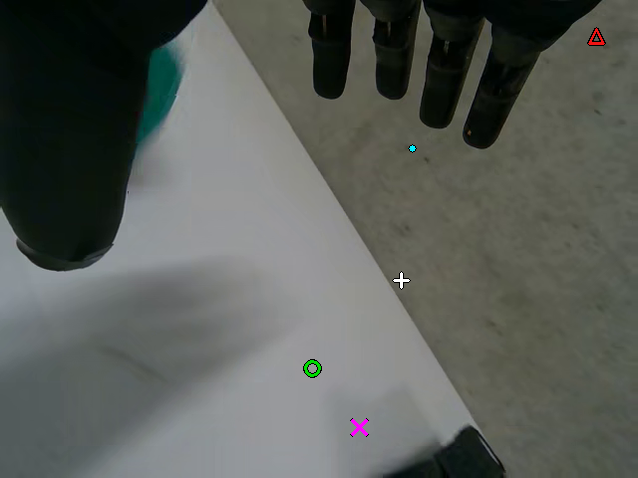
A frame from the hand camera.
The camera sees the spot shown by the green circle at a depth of 0.37m.
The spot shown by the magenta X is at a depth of 0.37m.
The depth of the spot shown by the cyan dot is 0.66m.
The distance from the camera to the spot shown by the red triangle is 0.54m.
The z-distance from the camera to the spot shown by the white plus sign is 0.68m.
